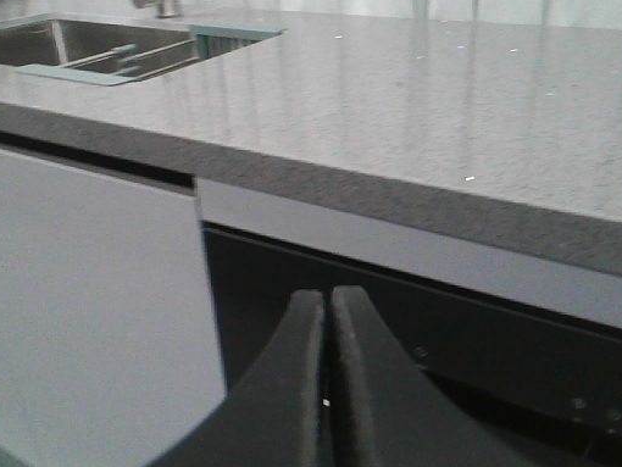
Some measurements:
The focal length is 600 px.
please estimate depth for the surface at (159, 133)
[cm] 59.0 cm.
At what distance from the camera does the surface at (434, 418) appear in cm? 7.7 cm.
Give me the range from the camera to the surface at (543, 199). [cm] 42.9 cm.
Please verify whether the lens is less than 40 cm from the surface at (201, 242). No.
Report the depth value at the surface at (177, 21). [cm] 114.0 cm.
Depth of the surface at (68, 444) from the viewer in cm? 102.7 cm.
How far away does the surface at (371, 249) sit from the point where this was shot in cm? 52.0 cm.
